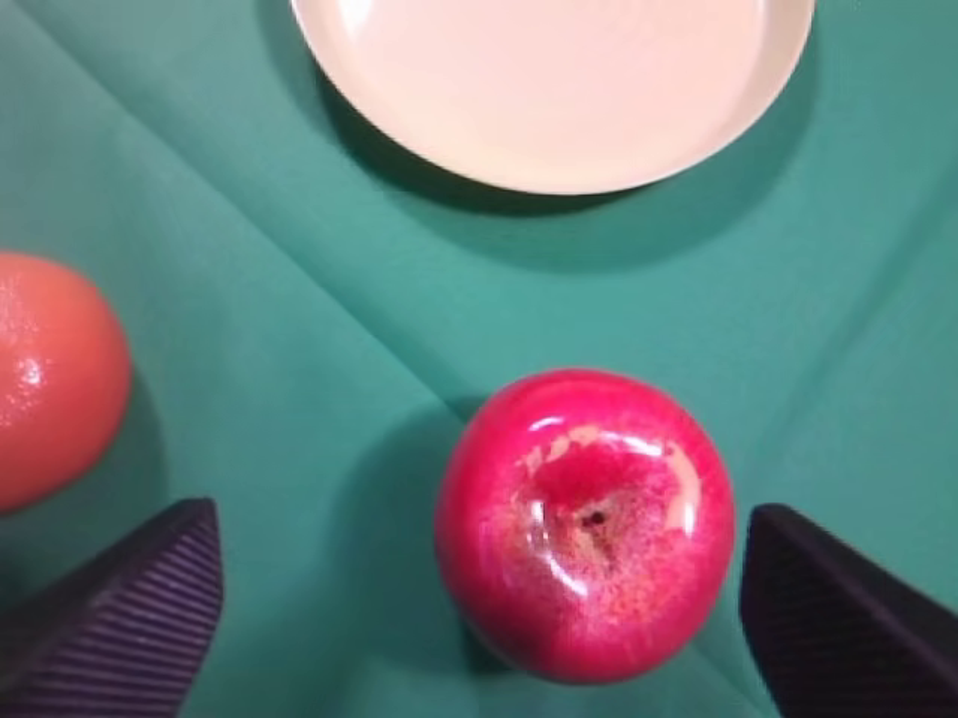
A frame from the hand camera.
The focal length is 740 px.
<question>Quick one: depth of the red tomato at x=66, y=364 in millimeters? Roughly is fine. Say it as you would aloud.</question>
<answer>one hundred ninety-three millimetres</answer>
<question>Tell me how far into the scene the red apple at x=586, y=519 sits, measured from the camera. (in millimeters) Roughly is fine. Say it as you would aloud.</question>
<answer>one hundred seventy-one millimetres</answer>
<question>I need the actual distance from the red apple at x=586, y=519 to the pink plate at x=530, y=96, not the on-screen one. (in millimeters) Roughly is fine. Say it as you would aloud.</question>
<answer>one hundred fifty-eight millimetres</answer>
